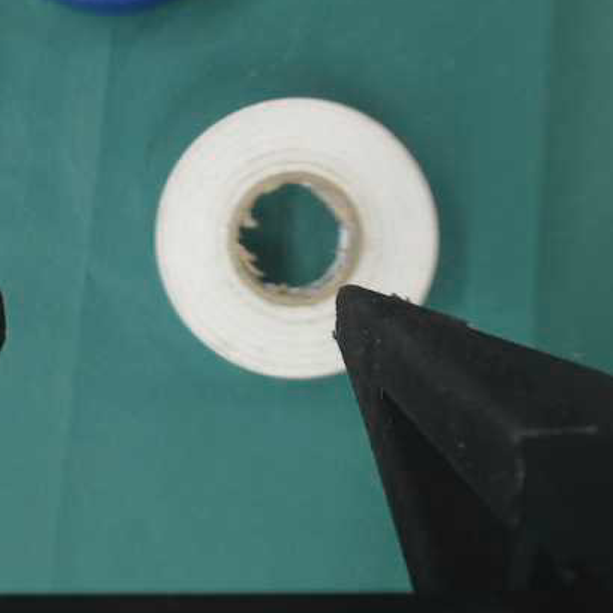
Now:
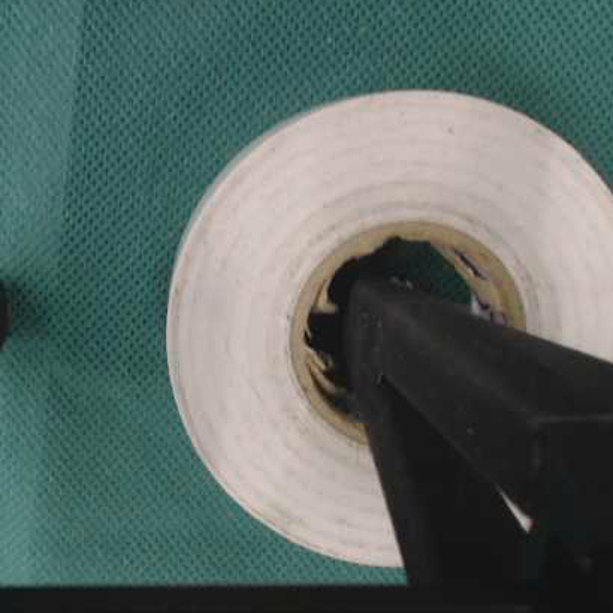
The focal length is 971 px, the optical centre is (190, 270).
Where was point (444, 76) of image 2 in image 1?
[319, 94]
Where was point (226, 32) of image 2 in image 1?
[193, 68]
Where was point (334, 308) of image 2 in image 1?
[256, 223]
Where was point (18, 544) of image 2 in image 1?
[65, 379]
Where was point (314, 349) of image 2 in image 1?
[245, 246]
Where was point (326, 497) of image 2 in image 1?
[249, 332]
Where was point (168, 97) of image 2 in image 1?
[159, 106]
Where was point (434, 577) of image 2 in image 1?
on the gripper
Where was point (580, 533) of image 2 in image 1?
on the gripper
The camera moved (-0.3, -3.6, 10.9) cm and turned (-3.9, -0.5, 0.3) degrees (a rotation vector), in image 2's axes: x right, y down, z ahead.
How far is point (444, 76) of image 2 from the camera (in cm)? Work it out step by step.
In image 1: (319, 94)
Lens distortion: small
Corrected for the turn = (319, 94) rotated by (3.9, 0.5, -0.3) degrees = (329, 24)
Parallax in x = 329 - 444 = -115 px
Pixels from centre = 329 - 190 = 139 px
Depth = (focal length × move right - pixels from centre × move ahead) / parallax = (971 × (-0.3) - 139 × 10.9) / (-115) = (-291.3 - 1515.1) / (-115) = -1806.4 / (-115) = 15.7 cm
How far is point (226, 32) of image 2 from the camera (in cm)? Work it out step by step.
In image 1: (193, 68)
Lens distortion: small
Corrected for the turn = (193, 68) rotated by (3.9, 0.5, -0.3) degrees = (200, -2)
Parallax in y = -2 - 32 = -34 px
Pixels from centre = -2 - 270 = -272 px
Depth = (focal length × move down - pixels from centre × move ahead) / parallax = (971 × (-3.6) - (-272) × 10.9) / (-34) = (-3495.6 - (-2964.8)) / (-34) = -530.8 / (-34) = 15.6 cm
